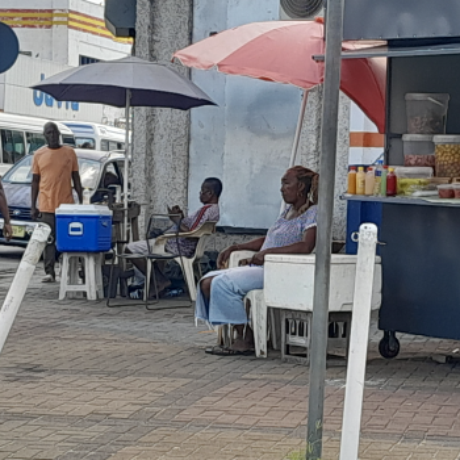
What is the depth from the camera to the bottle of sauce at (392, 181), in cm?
830.5
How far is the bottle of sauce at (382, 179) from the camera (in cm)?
832.0
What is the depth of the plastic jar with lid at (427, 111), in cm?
882.0
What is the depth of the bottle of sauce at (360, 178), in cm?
843.8
